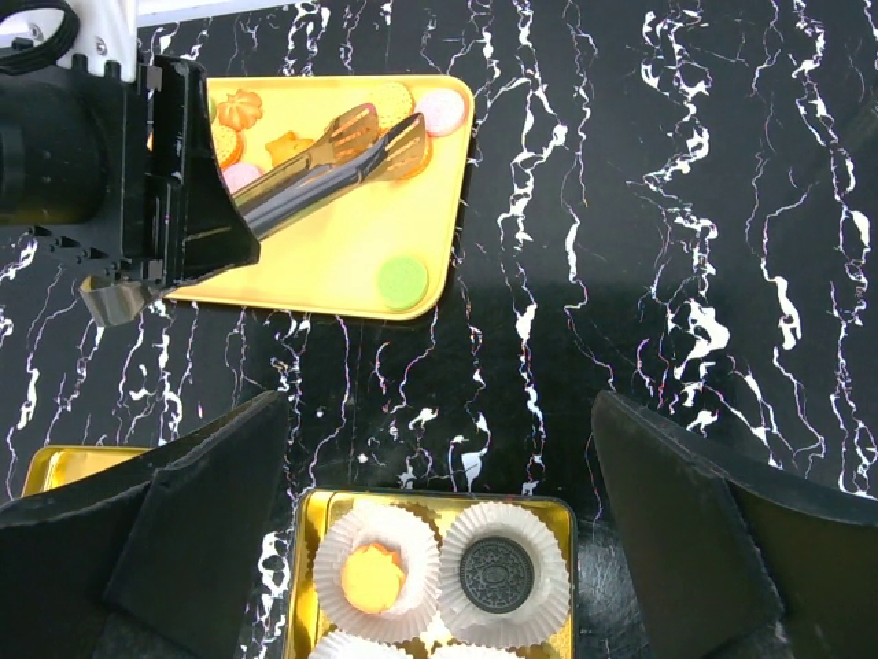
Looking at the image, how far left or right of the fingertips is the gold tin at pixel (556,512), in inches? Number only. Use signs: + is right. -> +2.8
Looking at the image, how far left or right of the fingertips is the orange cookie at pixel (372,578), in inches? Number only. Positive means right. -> -1.8
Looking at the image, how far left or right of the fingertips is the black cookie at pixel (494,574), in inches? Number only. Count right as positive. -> +1.3
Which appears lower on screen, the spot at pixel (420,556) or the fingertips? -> the spot at pixel (420,556)
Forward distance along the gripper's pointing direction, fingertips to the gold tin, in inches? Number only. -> 1.9
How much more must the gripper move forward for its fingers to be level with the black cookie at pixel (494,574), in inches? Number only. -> 0.8
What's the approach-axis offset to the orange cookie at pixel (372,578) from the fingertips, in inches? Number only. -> 0.9
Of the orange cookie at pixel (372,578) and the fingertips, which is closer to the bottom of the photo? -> the orange cookie at pixel (372,578)
